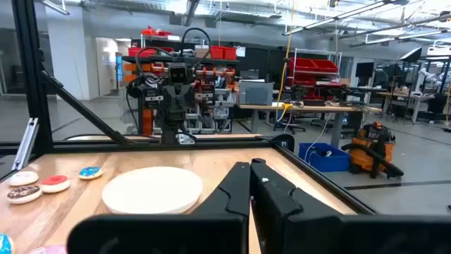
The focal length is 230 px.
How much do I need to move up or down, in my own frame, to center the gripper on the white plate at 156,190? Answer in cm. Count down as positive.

23.7

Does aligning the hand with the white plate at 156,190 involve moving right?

No.

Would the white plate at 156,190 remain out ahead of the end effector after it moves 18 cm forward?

Yes.

